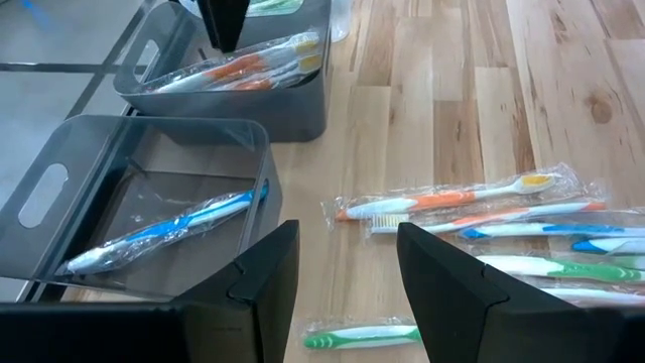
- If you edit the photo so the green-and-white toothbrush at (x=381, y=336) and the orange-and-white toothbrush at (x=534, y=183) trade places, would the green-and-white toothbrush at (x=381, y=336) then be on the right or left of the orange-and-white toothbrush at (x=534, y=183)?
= right
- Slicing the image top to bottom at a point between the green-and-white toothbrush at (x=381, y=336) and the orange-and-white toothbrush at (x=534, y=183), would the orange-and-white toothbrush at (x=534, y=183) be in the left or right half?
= right
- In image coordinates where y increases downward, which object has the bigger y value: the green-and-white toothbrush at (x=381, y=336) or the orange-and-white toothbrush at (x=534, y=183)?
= the green-and-white toothbrush
